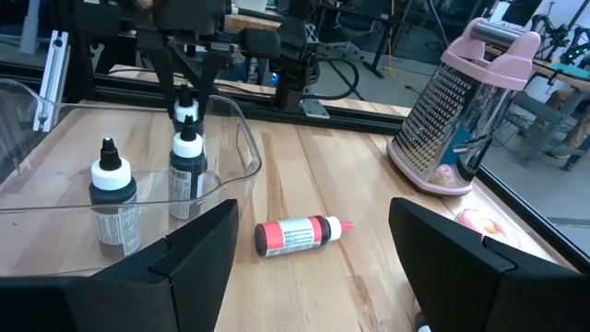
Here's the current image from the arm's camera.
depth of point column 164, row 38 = 0.27 m
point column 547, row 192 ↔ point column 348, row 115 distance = 2.79 m
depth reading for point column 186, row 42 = 0.26 m
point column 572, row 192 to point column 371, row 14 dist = 3.16 m
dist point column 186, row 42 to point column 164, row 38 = 0.03 m
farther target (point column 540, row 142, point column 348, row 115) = point column 540, row 142
